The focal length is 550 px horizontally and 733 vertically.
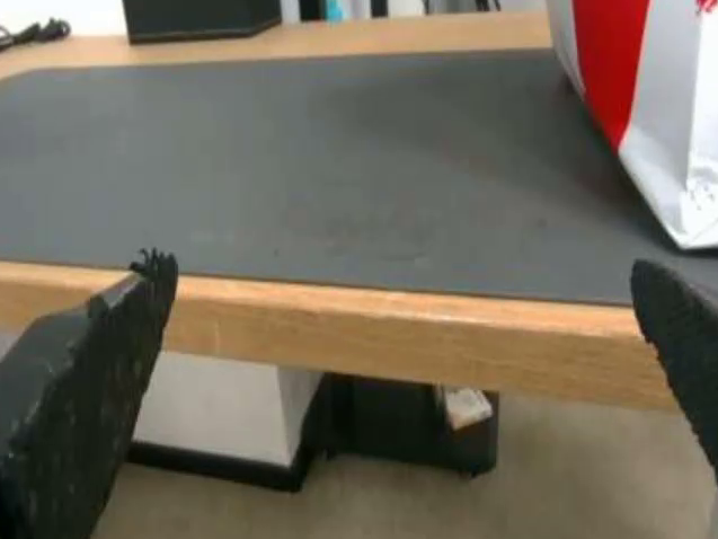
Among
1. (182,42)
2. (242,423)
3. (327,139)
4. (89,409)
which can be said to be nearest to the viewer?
(89,409)

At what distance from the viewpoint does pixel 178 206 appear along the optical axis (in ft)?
1.09

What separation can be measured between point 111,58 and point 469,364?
2.340ft

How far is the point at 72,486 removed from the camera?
86mm

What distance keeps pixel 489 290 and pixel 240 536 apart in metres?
1.08

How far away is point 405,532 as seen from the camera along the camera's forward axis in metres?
1.13

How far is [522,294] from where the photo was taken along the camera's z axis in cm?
22.8

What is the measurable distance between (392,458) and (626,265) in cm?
104.5

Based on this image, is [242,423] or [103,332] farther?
[242,423]

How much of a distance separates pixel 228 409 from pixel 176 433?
174 mm

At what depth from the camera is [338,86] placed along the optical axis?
50.8 cm

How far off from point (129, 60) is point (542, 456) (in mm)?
1021

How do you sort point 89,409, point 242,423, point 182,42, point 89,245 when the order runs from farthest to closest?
point 242,423 > point 182,42 > point 89,245 > point 89,409

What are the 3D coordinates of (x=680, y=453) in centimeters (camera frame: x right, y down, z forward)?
(71.3, 30.7, 120.6)

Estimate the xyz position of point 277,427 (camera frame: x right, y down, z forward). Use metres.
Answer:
(-0.175, 0.258, 1.198)

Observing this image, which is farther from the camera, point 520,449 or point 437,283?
point 520,449

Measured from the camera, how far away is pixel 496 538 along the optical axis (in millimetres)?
1095

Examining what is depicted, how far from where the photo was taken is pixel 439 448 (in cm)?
121.4

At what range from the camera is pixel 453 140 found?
0.37 metres

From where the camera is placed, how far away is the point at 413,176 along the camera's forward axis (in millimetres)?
332

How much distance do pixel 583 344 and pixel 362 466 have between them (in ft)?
3.64

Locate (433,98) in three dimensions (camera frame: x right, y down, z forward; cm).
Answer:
(6.2, -10.5, 45.3)
